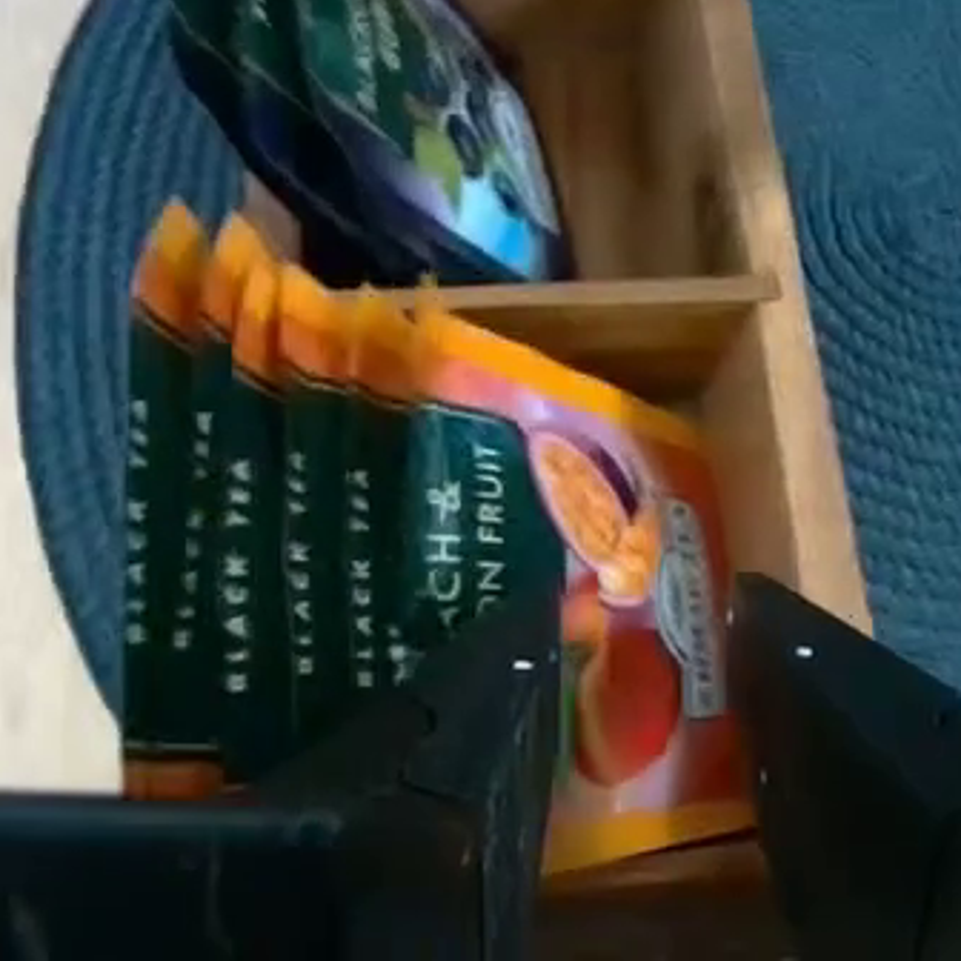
Required end-effector translation to the orange sachets at (401, 544)? I need it in cm. Reply in plain English.

The fingertips will meet the orange sachets at (401, 544) after a gripper-frame move of 2.5 centimeters to the left, 1.1 centimeters up and 0.3 centimeters back.

